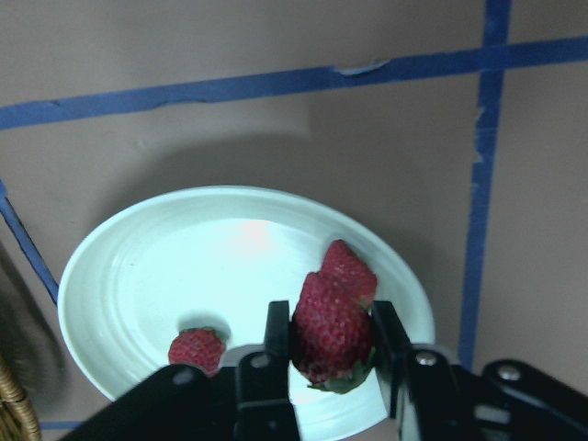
Query: Give me the range from the camera to the surface at 272,43.
A. 4.4 inches
B. 2.9 inches
C. 1.9 inches
D. 6.7 inches
Result: D.
Query: Find the distance between the surface at 479,119 and the camera.
A. 2.5 inches
B. 7.2 inches
C. 4.2 inches
D. 12.3 inches
Result: B.
Query: Looking at this photo, what's the depth of the surface at 118,139?
A. 4.0 inches
B. 7.7 inches
Result: B.
Query: In this picture, how far from the camera is the surface at 105,276?
A. 53.4 inches
B. 15.9 inches
C. 29.1 inches
D. 8.7 inches
Result: D.
Query: Distance of the surface at 253,180 from the lens?
A. 18.0 inches
B. 8.0 inches
C. 12.0 inches
D. 27.0 inches
Result: B.
Query: Do you think the surface at 460,411 or the surface at 278,122 is closer to the camera?
A. the surface at 278,122
B. the surface at 460,411
Result: B.
